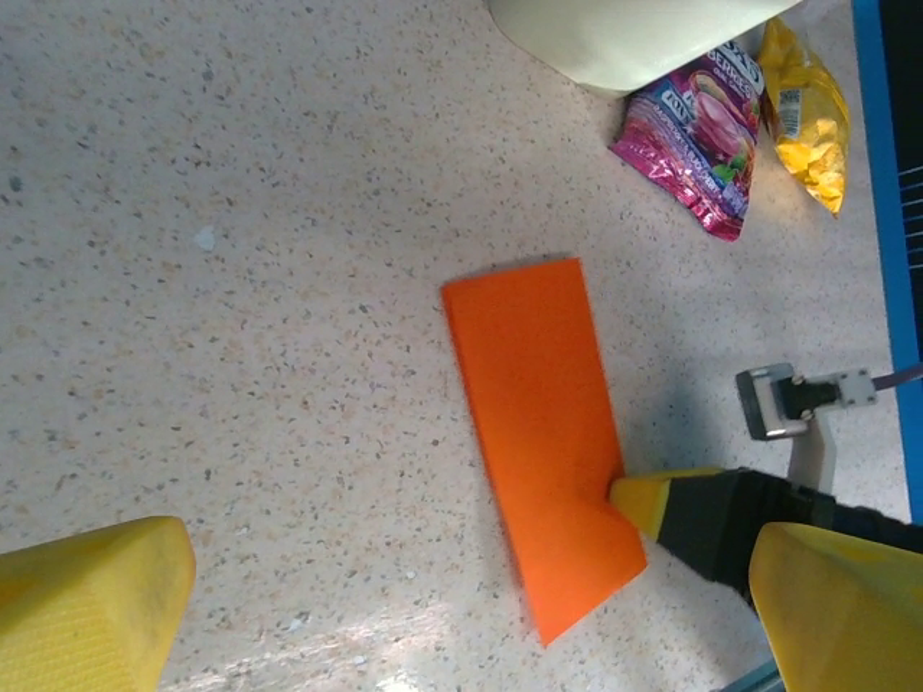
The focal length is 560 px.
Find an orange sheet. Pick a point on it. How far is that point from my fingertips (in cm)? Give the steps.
Where the fingertips would meet: pixel (469, 551), depth ≈ 9.3 cm
Orange sheet: pixel (521, 323), depth ≈ 31.3 cm
Forward = object depth − fingertip depth = 31.3 − 9.3 = 22.0 cm
Right of the fingertips ≈ 3.2 cm
Down from the fingertips ≈ -4.6 cm
Straight-line distance = √(forward² + right² + down²) = √(22.0² + 3.2² + (-4.6)²) = 22.7 cm
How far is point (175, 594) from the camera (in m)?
0.090
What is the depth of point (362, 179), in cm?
27.0
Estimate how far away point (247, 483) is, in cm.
22.9
